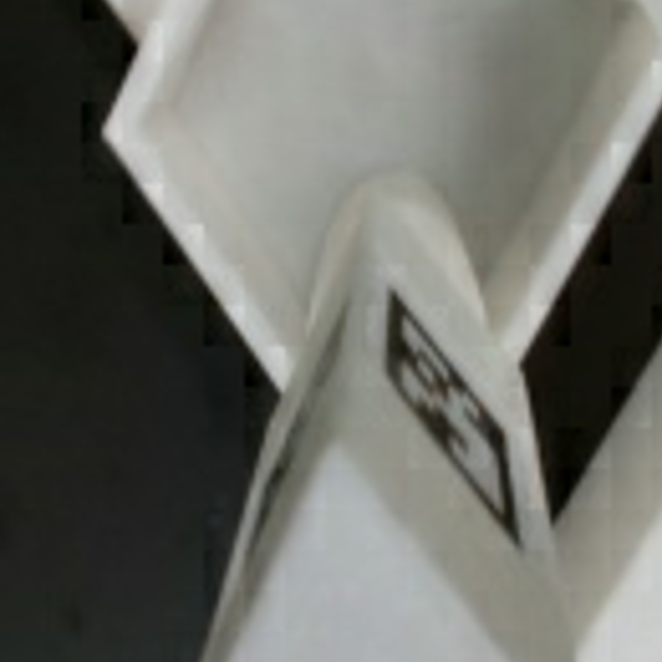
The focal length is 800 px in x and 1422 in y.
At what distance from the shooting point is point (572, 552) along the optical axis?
0.156 m

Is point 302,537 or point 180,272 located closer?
point 302,537

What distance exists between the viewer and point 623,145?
13.9 cm

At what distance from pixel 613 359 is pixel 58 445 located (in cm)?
12.2

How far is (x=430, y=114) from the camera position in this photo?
16.4 centimetres

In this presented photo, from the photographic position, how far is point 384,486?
7.5 cm

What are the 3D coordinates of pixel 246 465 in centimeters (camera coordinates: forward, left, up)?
(17.9, 1.9, -1.7)

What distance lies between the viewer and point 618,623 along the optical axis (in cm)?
14.6

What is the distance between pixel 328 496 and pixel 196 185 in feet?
0.292

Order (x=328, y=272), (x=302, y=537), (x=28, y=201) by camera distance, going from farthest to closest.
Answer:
(x=28, y=201) → (x=328, y=272) → (x=302, y=537)

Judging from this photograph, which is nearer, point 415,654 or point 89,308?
point 415,654

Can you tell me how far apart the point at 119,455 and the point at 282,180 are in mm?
51

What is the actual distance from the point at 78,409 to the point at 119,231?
0.025 m

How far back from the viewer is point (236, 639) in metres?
0.078

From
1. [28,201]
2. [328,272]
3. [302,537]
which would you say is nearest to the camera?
[302,537]

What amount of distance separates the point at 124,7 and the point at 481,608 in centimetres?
10.6

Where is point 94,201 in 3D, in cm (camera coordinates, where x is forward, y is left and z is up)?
(17.3, 5.1, 1.6)

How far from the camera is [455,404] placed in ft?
0.342

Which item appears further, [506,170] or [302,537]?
[506,170]

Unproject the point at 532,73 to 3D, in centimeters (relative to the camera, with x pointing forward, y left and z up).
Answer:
(16.2, -4.1, 2.9)

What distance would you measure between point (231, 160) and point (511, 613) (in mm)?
102

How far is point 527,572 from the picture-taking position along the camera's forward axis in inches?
3.56

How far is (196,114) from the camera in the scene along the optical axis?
0.548 feet
